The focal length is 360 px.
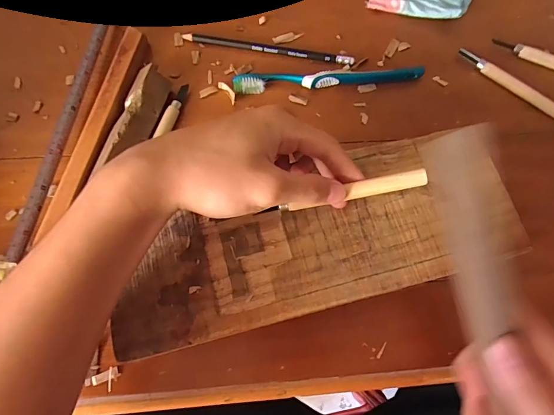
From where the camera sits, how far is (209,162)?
204 mm

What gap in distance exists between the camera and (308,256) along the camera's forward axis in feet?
0.862

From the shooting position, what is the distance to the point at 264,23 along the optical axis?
1.257 feet

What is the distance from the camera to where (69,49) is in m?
0.369

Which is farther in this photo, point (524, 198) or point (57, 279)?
point (524, 198)

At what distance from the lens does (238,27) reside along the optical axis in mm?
381

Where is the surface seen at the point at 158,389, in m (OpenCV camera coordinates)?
(-0.088, 0.136, 0.272)

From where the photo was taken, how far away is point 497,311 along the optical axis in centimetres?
22.8

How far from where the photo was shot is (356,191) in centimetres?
25.3

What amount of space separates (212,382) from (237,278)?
0.086 metres

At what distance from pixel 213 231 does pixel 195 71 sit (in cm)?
18.3

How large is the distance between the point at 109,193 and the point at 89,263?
0.037 m

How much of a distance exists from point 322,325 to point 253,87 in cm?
22.5

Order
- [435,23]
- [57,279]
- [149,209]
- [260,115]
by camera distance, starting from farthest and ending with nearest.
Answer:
[435,23]
[260,115]
[149,209]
[57,279]

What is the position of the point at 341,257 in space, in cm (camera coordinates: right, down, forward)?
(4.7, 3.7, 26.3)

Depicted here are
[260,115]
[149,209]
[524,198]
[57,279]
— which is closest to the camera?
[57,279]

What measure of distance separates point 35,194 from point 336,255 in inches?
9.60

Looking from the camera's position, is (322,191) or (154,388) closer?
(322,191)

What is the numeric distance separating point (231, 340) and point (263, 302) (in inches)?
1.97

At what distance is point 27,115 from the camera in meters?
0.344

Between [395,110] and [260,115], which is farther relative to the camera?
[395,110]

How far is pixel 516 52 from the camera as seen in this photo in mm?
372

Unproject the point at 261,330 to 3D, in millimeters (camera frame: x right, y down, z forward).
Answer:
(-11, 96, 281)
